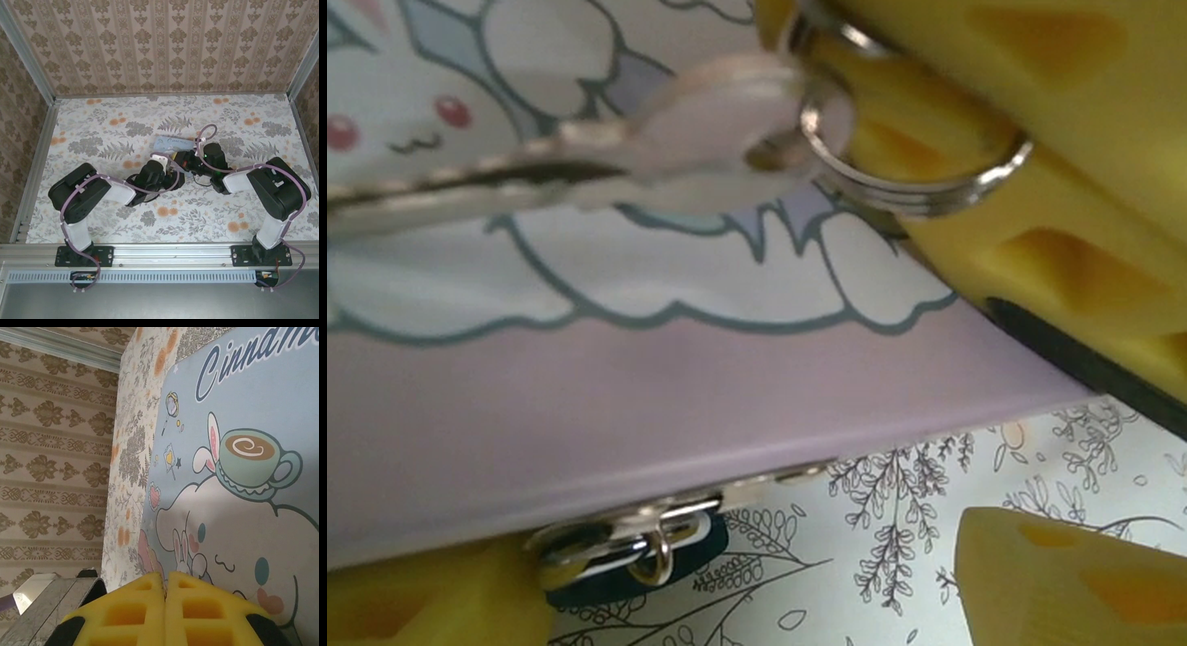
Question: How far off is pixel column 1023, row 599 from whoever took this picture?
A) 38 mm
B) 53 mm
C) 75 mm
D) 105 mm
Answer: C)

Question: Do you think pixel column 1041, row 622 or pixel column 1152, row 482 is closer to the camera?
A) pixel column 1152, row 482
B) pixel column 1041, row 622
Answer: B)

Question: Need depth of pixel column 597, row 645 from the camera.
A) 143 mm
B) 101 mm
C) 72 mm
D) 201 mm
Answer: B)

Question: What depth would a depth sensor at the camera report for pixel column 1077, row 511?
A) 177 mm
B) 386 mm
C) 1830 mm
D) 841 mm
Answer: A)

